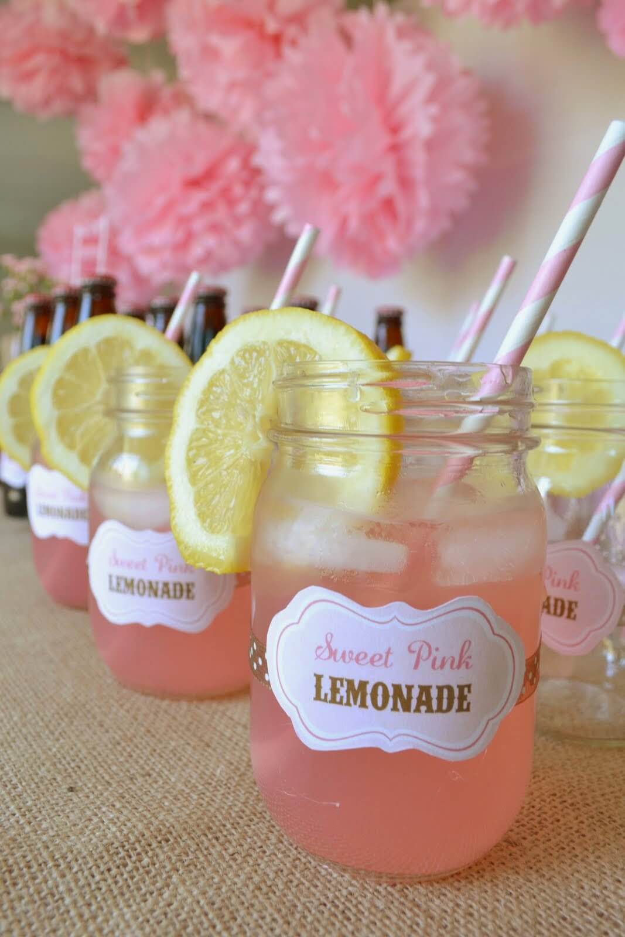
> i need the depth for the brown glass bottle at [205, 321]
I need it in mm.
Approx. 816mm
